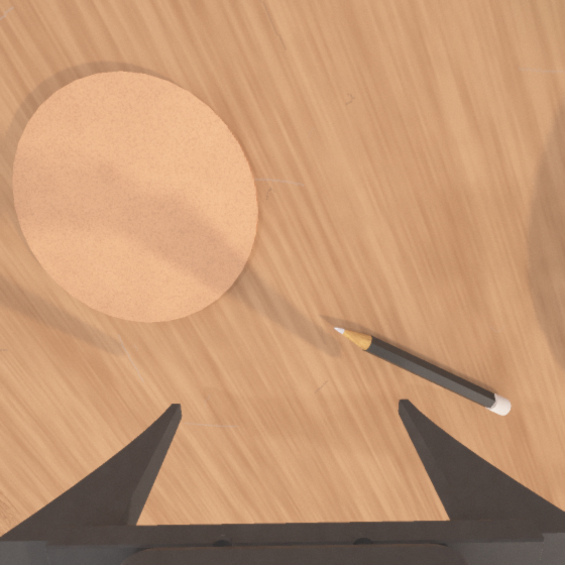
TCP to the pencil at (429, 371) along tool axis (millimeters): 8
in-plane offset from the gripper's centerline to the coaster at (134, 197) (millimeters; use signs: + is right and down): -64, -90
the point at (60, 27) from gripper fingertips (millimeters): 175
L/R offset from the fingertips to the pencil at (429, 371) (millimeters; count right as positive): 64
